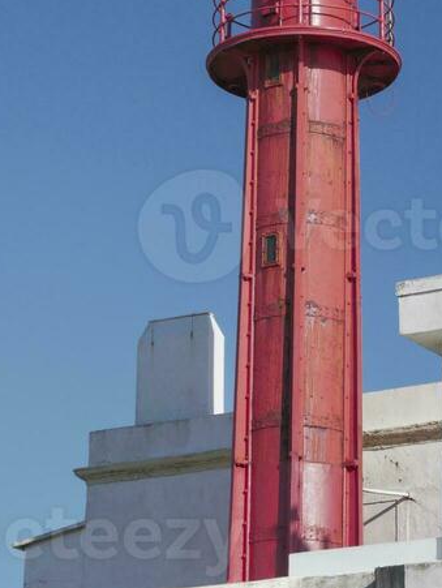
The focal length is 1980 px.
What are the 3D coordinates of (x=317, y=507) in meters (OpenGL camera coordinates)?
(0.99, -2.20, -20.48)

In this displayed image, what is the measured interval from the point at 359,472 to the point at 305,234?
2.61 m

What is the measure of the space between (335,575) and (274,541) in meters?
5.61

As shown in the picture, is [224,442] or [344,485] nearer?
[344,485]

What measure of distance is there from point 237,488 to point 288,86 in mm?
4457

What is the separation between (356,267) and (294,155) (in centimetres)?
139

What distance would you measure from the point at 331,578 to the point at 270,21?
8.81 m

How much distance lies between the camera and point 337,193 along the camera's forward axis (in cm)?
2164

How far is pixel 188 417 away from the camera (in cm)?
2631

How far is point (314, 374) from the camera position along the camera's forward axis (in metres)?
20.9

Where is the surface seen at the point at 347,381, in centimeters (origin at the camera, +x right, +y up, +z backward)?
(134, -93, -2114)

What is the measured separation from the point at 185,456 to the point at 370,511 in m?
2.95

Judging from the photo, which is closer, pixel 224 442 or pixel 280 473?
pixel 280 473

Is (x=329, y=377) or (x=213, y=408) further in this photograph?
(x=213, y=408)

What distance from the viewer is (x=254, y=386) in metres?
21.1

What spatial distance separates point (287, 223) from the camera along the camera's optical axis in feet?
70.2

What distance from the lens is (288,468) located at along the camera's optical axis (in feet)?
67.4

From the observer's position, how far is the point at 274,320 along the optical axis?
69.6 feet

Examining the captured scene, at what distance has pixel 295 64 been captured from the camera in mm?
21783

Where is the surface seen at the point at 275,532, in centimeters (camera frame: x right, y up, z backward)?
(56, -245, -2041)

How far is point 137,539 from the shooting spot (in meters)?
26.3
